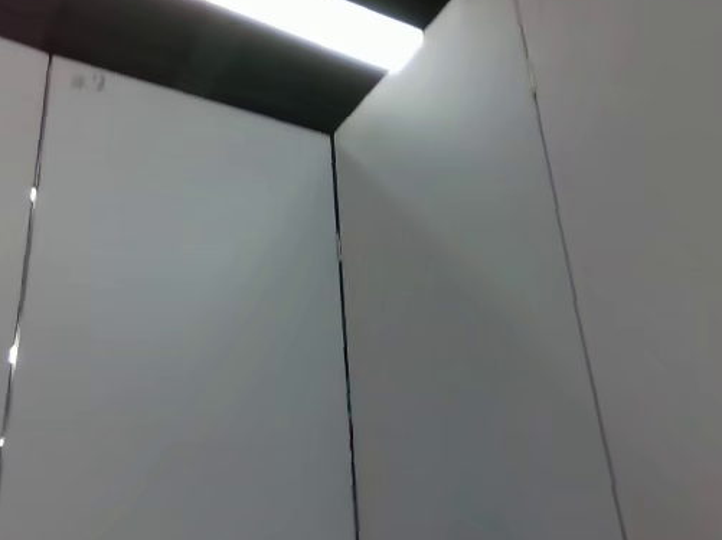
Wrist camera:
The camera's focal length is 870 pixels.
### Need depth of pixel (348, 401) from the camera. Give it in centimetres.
Close to 110.7 centimetres.

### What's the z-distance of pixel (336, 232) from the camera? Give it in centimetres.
Roughly 123.1 centimetres from the viewpoint.

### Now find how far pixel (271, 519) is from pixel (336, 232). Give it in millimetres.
About 422 millimetres.

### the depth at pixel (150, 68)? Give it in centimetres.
354.7 centimetres or so.

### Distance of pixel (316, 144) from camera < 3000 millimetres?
yes

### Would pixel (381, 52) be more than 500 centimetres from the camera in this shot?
no

